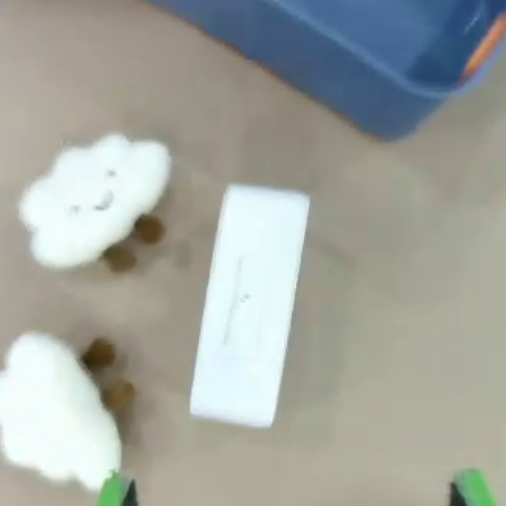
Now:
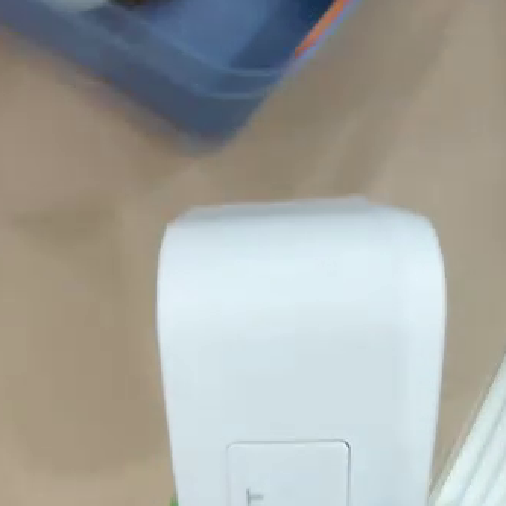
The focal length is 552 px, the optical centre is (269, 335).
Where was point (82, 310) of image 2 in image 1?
hidden
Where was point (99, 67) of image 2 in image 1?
[309, 63]
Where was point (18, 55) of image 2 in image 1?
[227, 49]
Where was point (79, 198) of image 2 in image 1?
[286, 169]
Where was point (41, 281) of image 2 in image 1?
hidden
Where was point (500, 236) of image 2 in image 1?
out of view
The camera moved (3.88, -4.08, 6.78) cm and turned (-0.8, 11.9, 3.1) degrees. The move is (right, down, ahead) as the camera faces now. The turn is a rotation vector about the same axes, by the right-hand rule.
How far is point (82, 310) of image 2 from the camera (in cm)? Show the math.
Match in image 1: hidden, so can't triangulate
Depth ≈ 30.4 cm
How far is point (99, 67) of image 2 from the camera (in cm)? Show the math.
Match in image 1: (309, 63)
Lens distortion: too large to triangulate
Depth ≈ 26.5 cm
